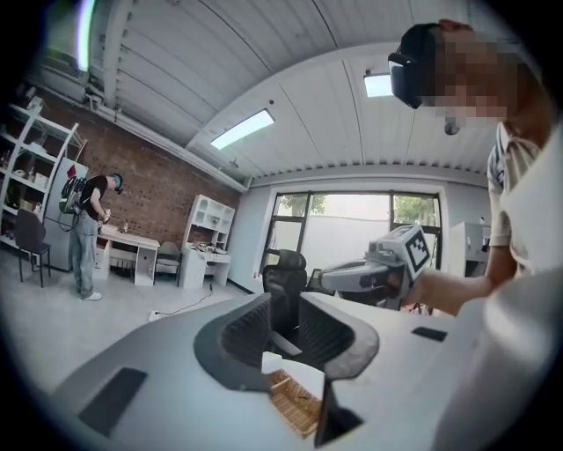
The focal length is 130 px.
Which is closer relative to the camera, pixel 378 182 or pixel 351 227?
pixel 378 182

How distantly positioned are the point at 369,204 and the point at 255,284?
2972 millimetres

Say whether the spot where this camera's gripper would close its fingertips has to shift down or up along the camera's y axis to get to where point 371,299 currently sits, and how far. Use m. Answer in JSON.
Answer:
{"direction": "down", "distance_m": 0.074}

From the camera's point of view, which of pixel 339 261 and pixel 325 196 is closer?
pixel 339 261

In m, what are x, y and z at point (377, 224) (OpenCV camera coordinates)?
(1.796, -0.044, 2.179)

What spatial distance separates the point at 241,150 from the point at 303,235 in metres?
2.244

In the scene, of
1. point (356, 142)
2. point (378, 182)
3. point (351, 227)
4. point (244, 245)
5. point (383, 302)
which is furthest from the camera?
point (244, 245)

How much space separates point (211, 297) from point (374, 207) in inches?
141.05

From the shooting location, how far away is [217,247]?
2.962 meters

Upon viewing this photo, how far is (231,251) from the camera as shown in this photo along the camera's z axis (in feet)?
11.361

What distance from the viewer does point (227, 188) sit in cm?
346.6

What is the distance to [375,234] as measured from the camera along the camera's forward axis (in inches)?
85.30

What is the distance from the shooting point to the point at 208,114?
1.609m

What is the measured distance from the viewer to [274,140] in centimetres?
206.3

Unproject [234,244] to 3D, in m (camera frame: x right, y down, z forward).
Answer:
(-1.307, 0.491, 3.481)

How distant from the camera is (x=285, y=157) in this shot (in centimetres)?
248.7

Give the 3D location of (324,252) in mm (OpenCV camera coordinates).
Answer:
(851, 527, 2599)

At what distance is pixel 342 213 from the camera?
2.587 meters

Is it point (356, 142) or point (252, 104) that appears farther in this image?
point (356, 142)

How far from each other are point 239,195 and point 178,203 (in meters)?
1.752

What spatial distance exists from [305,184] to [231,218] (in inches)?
81.24

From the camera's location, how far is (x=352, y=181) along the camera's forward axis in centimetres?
226.7

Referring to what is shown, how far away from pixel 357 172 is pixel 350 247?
1.409 m

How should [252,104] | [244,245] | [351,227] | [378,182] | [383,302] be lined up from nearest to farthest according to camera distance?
1. [383,302]
2. [252,104]
3. [378,182]
4. [351,227]
5. [244,245]

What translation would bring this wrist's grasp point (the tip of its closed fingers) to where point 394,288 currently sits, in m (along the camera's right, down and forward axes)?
(0.172, 0.046, 0.053)

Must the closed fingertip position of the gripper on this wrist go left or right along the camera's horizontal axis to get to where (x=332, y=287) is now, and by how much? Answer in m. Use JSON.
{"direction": "right", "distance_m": 0.065}

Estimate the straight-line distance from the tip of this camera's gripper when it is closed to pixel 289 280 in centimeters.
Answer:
108.6
